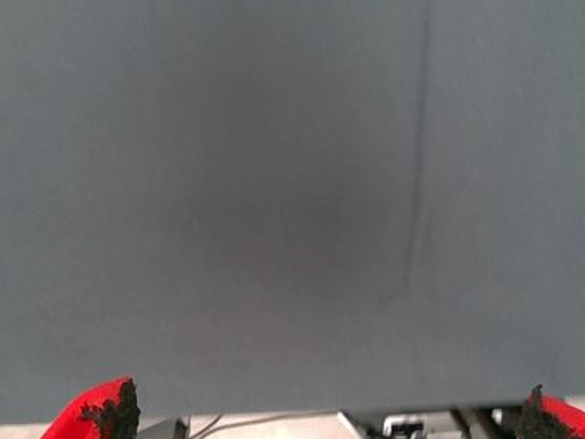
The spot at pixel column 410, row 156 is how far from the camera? Depth: 23.0 cm.
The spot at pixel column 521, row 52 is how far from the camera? Depth: 21.6 cm.
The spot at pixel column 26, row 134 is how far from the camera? Depth: 22.0 cm.
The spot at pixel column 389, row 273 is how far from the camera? Depth: 25.3 cm.
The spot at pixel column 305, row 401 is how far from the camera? Depth: 28.3 cm.
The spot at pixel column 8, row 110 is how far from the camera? Depth: 21.6 cm.
